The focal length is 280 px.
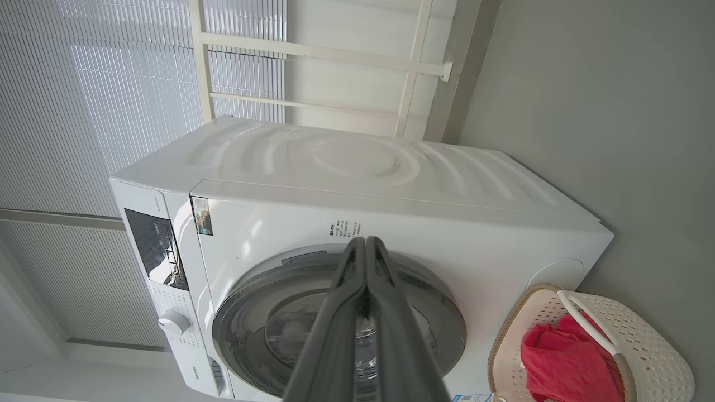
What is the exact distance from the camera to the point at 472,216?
0.44 meters

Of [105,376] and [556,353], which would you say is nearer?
[556,353]

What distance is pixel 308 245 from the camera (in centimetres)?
44.8

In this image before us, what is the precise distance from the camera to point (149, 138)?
1.43 meters

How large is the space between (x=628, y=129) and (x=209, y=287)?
802 mm

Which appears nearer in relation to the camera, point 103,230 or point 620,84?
point 620,84

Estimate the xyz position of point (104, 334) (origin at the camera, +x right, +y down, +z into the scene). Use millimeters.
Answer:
(-2050, 939, 2184)

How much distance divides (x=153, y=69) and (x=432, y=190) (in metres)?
1.48

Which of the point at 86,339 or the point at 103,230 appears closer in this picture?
the point at 103,230

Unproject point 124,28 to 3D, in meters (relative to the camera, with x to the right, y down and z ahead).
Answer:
(-1.022, -0.854, 1.180)

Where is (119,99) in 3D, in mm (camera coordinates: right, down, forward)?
(-1161, -599, 1327)

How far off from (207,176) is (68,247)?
209.7cm

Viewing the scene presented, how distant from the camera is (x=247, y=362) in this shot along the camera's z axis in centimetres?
55.6

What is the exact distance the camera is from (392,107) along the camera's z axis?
53.80 inches

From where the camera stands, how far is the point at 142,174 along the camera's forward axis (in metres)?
0.42

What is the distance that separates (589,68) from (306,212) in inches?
26.46

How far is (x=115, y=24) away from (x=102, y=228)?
1.16 m

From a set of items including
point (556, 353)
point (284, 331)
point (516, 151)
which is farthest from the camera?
point (516, 151)

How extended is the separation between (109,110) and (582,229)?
1.94 metres

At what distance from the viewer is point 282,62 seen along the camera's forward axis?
125.2cm

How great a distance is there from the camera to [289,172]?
499 millimetres

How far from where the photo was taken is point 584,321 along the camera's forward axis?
367 millimetres

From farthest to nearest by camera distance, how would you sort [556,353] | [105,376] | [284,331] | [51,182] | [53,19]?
[105,376]
[51,182]
[53,19]
[284,331]
[556,353]
